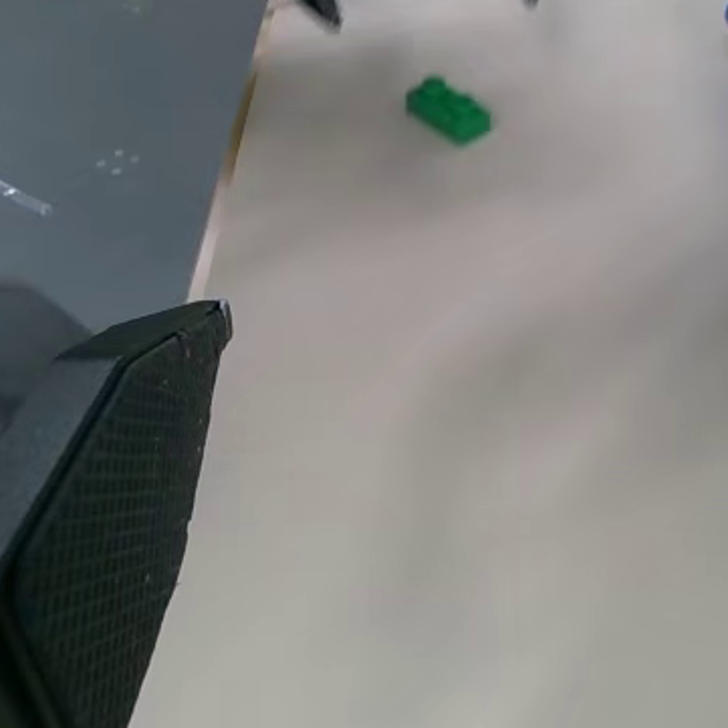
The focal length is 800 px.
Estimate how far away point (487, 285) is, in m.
0.248
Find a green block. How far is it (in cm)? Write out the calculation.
Position in the image: (434, 103)
Edges: (413, 88), (485, 134)
Apparent size = sqrt((485 - 413)**2 + (134 - 88)**2) = 85 px
Real size ~ 3.1 cm
Depth = focal length * real size / apparent size = 800 * 3.1 / 85 = 29.2 cm
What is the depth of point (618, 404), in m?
0.215
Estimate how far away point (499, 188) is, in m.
0.284
